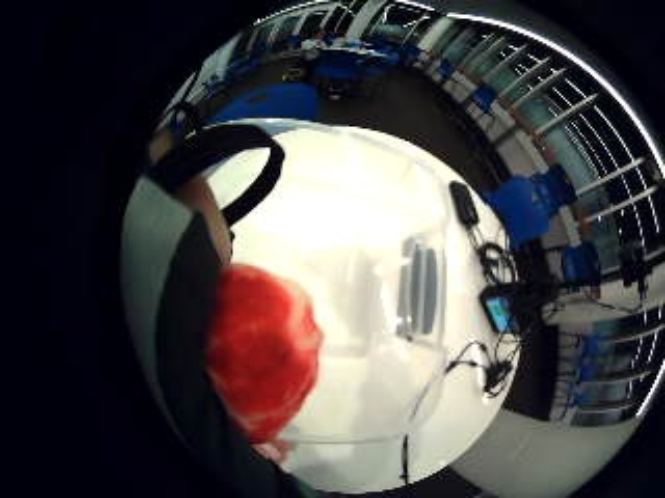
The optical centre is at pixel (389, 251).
point [393, 104] camera distance ... 1.72 m
point [533, 218] or point [489, 183] in front ... point [533, 218]
point [387, 104] camera range ... 1.68 m
